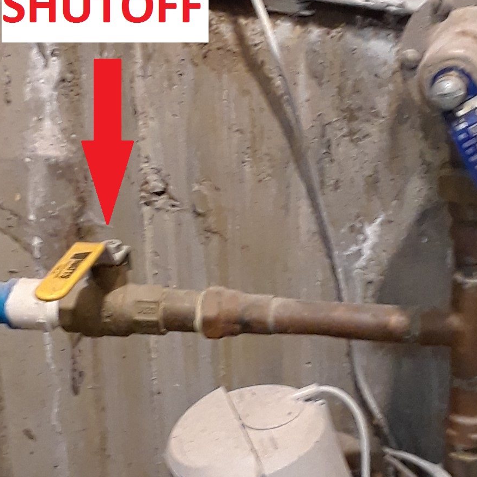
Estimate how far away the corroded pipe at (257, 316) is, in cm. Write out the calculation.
Endpoints: (58, 307), (455, 316)
Real size: about 24.9 cm
Apparent size = sqrt((455 - 58)^2 + (316 - 307)^2) = 397 px
Focal length: about 1220 px
Depth = focal length * real size / apparent size = 1220 * 24.9 / 397 = 76.5 cm
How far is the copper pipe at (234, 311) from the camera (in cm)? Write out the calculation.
Endpoints: (59, 306), (456, 329)
Real size: about 25.0 cm
Apparent size = sqrt((456 - 59)^2 + (329 - 306)^2) = 398 px
Depth = focal length * real size / apparent size = 1220 * 25.0 / 398 = 76.6 cm
